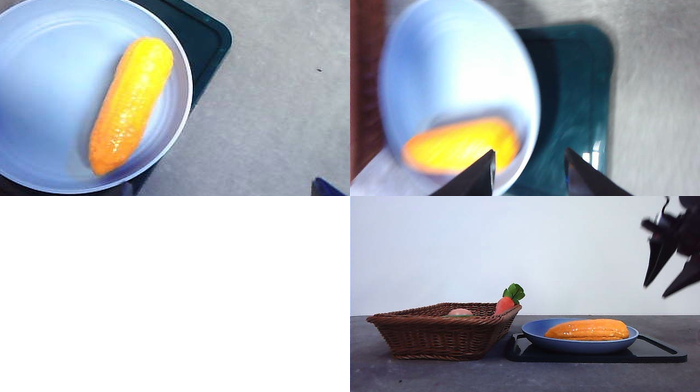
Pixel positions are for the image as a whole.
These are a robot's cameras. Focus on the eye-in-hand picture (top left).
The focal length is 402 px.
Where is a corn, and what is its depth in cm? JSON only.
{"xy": [130, 103], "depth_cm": 36.1}
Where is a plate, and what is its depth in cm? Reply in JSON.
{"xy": [21, 84], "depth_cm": 38.7}
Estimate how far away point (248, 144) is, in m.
0.409
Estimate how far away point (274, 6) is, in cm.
49.1
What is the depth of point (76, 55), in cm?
41.1
